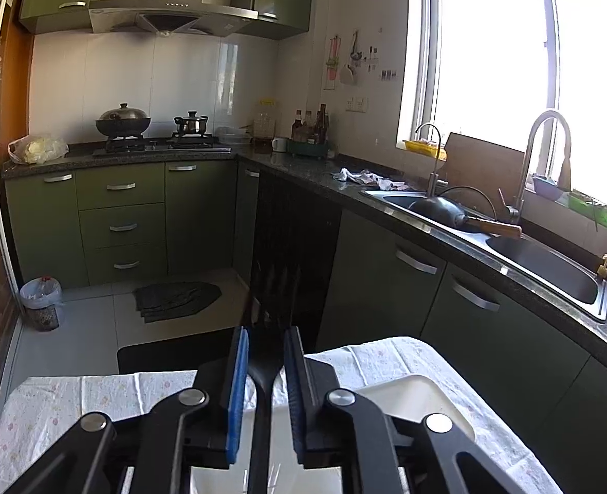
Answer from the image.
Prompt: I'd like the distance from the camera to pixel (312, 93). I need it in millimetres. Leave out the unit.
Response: 1833

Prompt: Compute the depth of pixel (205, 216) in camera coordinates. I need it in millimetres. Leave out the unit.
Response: 1689

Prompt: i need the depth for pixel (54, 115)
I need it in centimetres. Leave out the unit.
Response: 138.3

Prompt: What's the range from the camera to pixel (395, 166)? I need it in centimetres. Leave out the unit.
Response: 147.8

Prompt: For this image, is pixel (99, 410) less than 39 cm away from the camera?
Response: Yes

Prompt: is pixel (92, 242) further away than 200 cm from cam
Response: No

